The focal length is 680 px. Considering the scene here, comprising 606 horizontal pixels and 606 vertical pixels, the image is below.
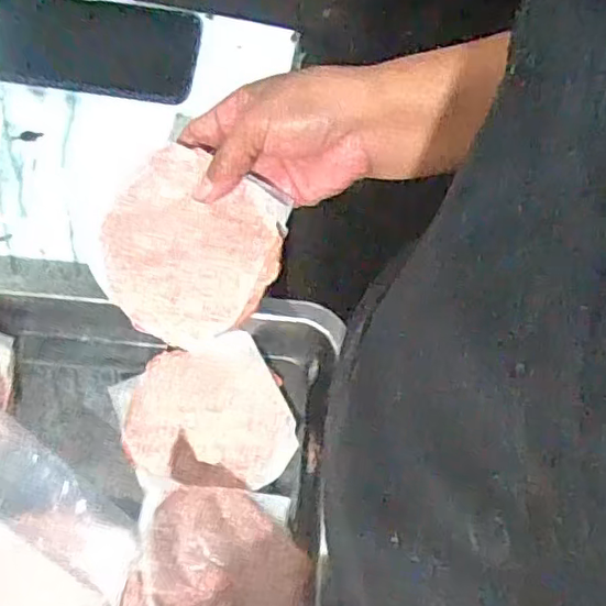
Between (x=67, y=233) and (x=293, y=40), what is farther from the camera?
(x=293, y=40)

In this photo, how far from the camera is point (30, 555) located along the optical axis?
402 millimetres

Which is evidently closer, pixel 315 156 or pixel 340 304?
pixel 315 156

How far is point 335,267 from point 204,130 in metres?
0.12

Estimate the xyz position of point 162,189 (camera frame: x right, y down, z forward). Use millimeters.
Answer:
(-84, -68, 405)

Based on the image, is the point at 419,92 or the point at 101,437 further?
the point at 101,437

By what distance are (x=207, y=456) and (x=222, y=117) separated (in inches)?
8.79

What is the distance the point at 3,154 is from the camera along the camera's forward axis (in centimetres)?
53.5

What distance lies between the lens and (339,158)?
0.37 m

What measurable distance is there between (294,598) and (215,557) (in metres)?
0.05

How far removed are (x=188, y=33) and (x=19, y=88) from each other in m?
0.14

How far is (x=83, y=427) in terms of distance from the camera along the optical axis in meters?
0.47

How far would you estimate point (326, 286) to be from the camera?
454 millimetres

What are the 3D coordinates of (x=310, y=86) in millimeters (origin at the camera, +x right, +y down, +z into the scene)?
(4, -111, 350)

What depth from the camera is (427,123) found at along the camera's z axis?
13.73 inches

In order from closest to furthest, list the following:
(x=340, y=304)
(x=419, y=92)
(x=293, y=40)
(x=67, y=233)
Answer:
(x=419, y=92), (x=340, y=304), (x=67, y=233), (x=293, y=40)

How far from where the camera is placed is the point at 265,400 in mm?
469

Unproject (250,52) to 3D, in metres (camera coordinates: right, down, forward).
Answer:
(-0.044, -0.210, 0.572)

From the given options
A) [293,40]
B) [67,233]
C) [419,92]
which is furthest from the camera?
[293,40]

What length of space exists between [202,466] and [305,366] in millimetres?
101

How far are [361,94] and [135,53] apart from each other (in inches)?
11.19

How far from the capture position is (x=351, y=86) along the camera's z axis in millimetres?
348

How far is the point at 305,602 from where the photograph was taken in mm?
375
